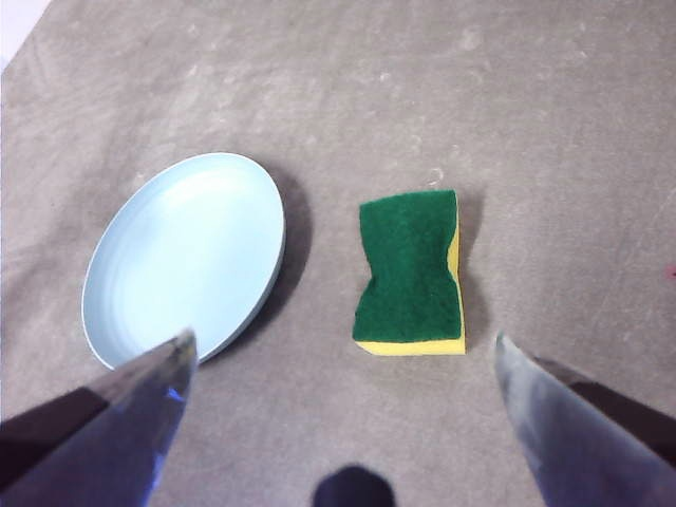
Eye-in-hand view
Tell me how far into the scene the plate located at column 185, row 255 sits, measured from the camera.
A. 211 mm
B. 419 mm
B.

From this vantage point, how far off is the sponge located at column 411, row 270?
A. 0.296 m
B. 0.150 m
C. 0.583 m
A.

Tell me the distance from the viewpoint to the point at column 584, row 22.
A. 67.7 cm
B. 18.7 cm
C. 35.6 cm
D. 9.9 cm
C.

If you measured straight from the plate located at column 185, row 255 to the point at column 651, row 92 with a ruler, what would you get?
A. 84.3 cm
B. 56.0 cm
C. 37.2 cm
C.

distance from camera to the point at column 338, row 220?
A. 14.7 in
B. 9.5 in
A.

